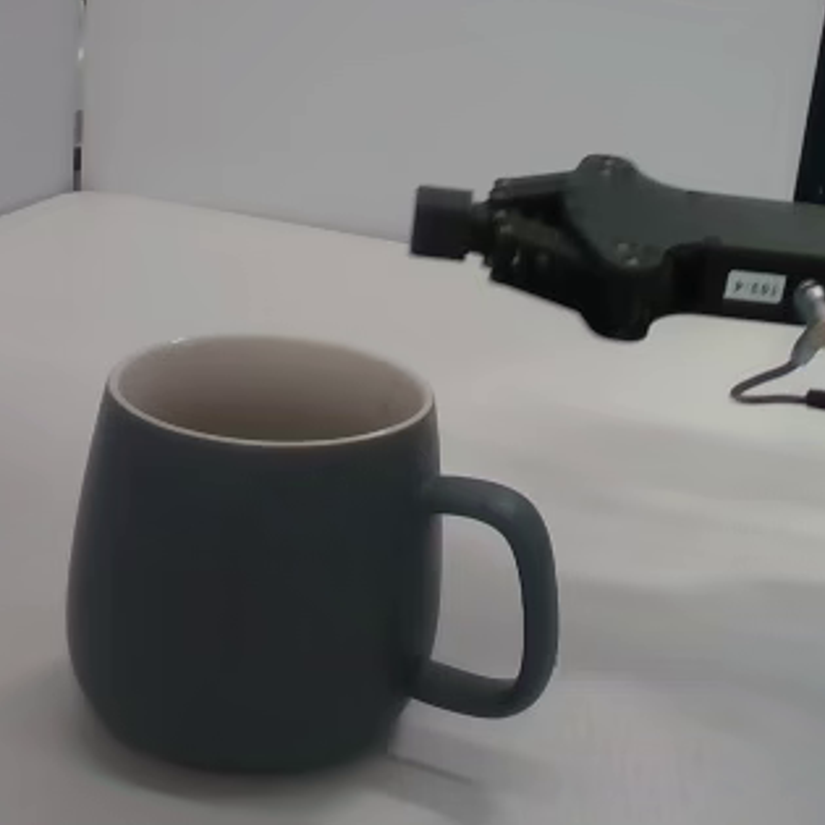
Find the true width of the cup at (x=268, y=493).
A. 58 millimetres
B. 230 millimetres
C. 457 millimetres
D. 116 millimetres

D. 116 millimetres

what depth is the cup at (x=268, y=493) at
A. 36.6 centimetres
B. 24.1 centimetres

A. 36.6 centimetres

